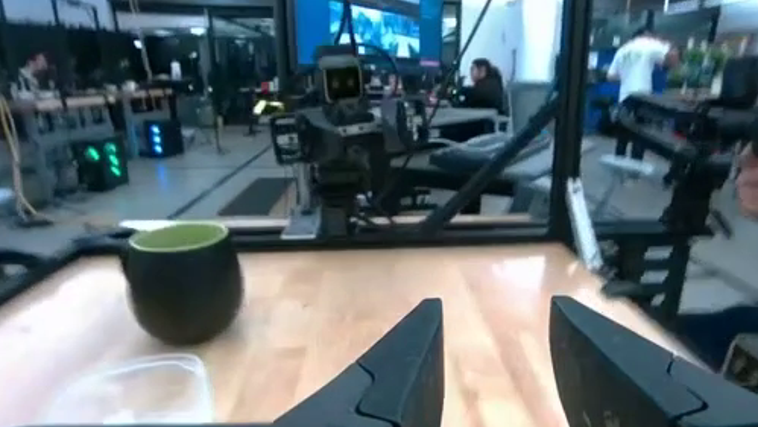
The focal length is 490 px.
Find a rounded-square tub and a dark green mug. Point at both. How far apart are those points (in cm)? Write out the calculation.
Rounded-square tub: pixel (126, 394), depth ≈ 40.8 cm
Dark green mug: pixel (183, 281), depth ≈ 45.1 cm
Offset in the image plane ≈ 9.3 cm
Depth offset = 45.1 − 40.8 = 4.3 cm
Total distance = √(offset in the image plane² + depth offset²) = √(9.3² + 4.3²) = 10.2 cm
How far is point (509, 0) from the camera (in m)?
4.110
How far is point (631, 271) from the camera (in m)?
0.834
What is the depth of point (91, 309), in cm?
54.9
